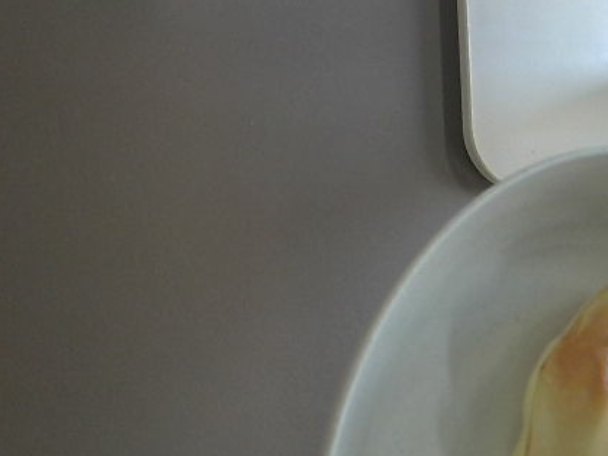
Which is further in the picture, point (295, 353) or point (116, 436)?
point (295, 353)

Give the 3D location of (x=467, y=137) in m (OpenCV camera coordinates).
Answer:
(0.101, -0.056, 0.423)

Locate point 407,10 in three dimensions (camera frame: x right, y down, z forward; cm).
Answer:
(6.3, -13.3, 41.3)

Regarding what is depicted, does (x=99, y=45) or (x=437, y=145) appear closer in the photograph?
(x=99, y=45)

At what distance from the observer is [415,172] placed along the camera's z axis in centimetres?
40.3

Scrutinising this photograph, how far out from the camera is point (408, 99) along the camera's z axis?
40.7 centimetres

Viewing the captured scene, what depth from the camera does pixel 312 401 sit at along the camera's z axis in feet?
1.157

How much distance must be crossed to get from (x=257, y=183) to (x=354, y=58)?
0.101 m

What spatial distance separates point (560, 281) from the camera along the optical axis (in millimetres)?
217

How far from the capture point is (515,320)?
213mm

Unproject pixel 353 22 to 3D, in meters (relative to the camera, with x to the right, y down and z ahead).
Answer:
(0.029, -0.120, 0.391)

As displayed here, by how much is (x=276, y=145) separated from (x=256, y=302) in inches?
3.27

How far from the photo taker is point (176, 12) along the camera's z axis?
335mm

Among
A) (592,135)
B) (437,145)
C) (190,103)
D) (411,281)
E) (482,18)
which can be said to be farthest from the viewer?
(592,135)

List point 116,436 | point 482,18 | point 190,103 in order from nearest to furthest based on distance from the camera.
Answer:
point 116,436 → point 190,103 → point 482,18

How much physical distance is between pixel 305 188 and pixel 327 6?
10.8 cm

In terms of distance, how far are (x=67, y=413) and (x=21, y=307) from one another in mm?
50

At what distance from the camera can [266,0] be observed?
0.362 metres

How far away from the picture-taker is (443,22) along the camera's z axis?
428 millimetres

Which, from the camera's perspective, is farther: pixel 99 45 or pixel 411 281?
pixel 99 45

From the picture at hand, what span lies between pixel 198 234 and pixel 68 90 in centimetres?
9.1

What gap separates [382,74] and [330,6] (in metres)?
0.050

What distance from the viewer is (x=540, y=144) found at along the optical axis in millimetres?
458
